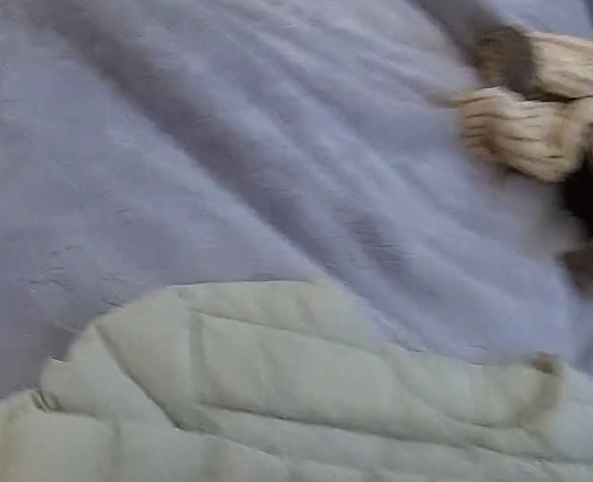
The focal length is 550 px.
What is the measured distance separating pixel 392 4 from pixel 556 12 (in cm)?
71.6

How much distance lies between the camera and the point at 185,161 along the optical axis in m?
0.328

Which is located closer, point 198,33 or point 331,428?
point 331,428

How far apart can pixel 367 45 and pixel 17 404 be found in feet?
1.608

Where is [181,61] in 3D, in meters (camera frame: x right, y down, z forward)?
(-0.078, -0.124, 0.355)

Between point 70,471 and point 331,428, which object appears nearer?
point 70,471

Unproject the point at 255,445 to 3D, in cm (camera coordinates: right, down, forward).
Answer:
(-1.8, 8.4, 21.6)

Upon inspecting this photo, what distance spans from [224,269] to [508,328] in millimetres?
232

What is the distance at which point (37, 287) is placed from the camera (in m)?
0.236

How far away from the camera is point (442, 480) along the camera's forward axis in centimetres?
25.4

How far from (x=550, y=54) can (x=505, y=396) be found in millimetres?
502

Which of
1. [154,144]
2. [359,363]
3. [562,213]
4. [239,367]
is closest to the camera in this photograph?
[239,367]

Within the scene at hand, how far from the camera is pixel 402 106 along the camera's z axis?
49.9 cm

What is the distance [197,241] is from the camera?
0.964 feet

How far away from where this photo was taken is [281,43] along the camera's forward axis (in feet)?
1.518

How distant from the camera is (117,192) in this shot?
287mm

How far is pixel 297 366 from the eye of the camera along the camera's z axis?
0.249 meters

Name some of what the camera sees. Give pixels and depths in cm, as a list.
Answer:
- cream puffer jacket (333,399): 25.0 cm
